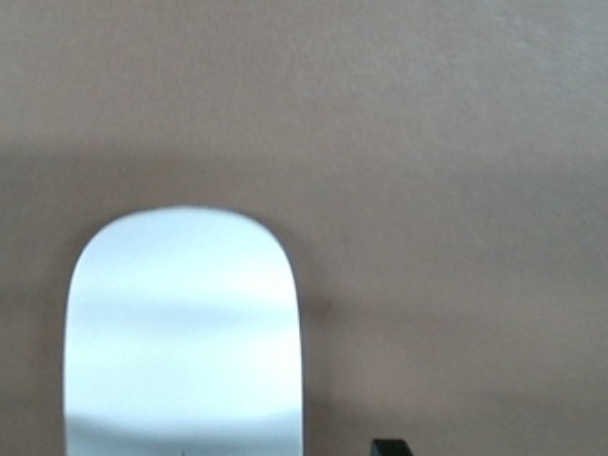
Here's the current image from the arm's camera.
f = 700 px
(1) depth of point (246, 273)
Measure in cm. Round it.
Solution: 17 centimetres
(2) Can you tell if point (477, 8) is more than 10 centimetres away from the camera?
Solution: yes
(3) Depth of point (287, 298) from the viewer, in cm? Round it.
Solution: 17 centimetres
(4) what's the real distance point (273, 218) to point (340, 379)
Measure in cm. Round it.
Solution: 5 centimetres
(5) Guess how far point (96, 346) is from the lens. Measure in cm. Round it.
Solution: 17 centimetres
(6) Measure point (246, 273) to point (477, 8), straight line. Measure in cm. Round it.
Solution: 9 centimetres
